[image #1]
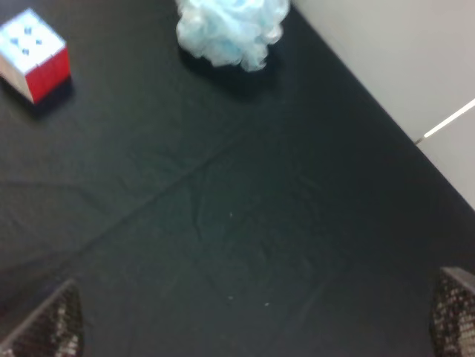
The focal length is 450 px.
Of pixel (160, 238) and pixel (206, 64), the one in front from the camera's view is pixel (160, 238).
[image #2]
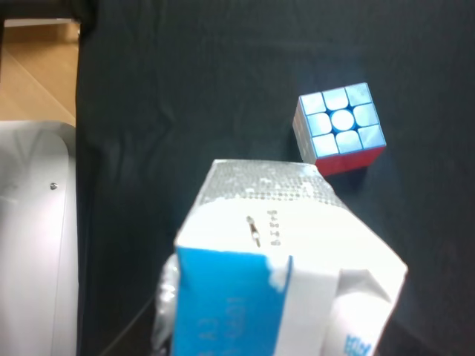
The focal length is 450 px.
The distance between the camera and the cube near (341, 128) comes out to 348 millimeters.
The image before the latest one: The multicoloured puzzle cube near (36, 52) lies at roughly 485 millimeters from the camera.
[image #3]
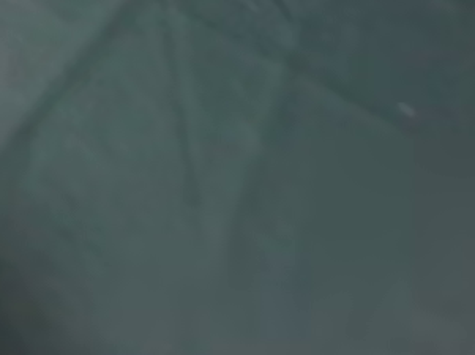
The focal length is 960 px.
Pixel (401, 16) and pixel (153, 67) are 121 millimeters apart.
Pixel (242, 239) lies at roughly 408 millimeters from the camera.
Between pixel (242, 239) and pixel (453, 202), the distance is 92 millimeters.
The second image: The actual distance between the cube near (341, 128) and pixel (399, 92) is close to 123 millimeters.
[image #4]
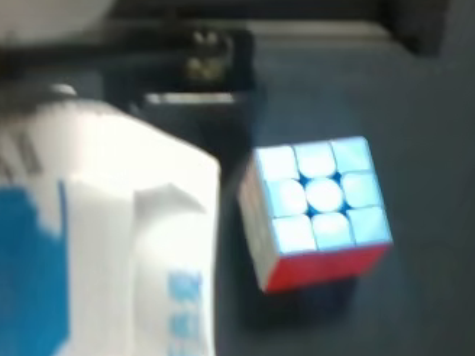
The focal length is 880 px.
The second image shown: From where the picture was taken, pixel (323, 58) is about 440 millimeters away.
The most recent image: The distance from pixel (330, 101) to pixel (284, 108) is 28 millimeters.
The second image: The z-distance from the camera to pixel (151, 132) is 418 millimeters.
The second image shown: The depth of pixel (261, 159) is 411 millimeters.
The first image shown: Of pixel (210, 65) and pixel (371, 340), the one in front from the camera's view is pixel (371, 340).
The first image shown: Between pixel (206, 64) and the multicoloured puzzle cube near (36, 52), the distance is 215 millimeters.
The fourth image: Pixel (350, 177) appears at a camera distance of 419 millimeters.
